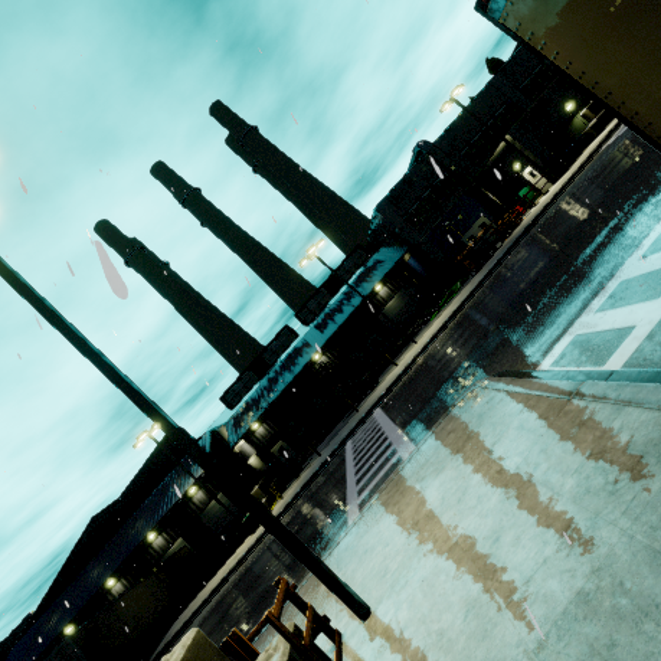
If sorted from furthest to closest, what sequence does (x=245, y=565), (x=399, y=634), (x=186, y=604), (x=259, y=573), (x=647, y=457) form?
1. (x=186, y=604)
2. (x=245, y=565)
3. (x=259, y=573)
4. (x=399, y=634)
5. (x=647, y=457)

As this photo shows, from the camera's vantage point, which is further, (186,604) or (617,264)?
(186,604)

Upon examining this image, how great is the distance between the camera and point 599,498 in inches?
176

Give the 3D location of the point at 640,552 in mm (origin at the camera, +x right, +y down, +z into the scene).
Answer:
(2414, 1722, 3623)

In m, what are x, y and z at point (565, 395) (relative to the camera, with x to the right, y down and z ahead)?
(3.39, 0.93, 6.64)

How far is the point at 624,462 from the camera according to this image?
4531mm

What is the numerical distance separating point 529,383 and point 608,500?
400cm

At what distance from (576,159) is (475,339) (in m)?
23.5

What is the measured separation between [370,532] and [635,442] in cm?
640

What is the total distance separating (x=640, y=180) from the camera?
13.5 meters

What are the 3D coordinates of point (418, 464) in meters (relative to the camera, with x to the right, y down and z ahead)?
(1.99, 2.99, 10.44)

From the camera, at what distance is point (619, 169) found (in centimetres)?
1753

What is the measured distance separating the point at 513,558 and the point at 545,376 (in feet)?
14.2

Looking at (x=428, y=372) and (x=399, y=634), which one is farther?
(x=428, y=372)

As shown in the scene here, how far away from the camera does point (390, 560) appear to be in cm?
773

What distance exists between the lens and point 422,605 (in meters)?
5.83

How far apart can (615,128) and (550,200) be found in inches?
246

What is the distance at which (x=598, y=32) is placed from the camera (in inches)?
116

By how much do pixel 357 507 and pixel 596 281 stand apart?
8.68 m

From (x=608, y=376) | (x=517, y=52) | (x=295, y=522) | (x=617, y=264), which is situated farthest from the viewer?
(x=517, y=52)

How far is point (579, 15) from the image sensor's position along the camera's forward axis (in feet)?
9.67

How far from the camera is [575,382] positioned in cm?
666

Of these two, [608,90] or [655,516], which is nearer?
[608,90]
